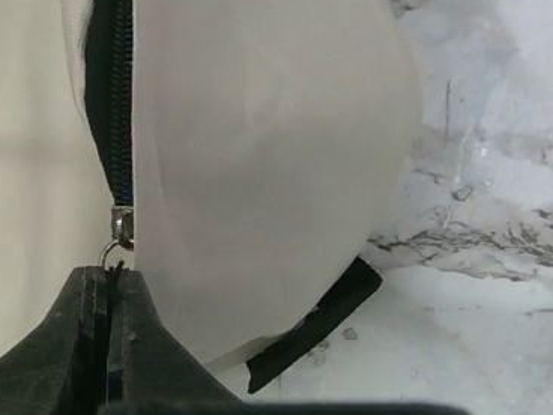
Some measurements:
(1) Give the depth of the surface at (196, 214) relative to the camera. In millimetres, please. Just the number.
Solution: 184
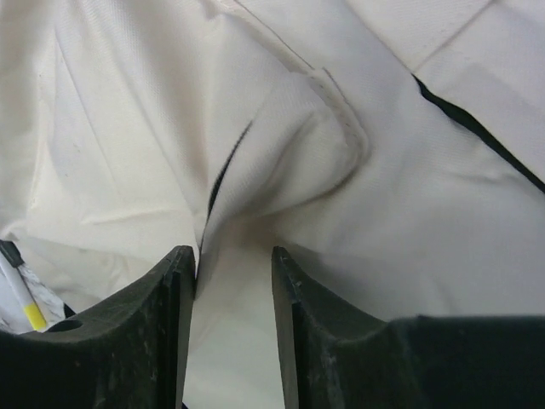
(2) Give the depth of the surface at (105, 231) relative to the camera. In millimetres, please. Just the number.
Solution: 210
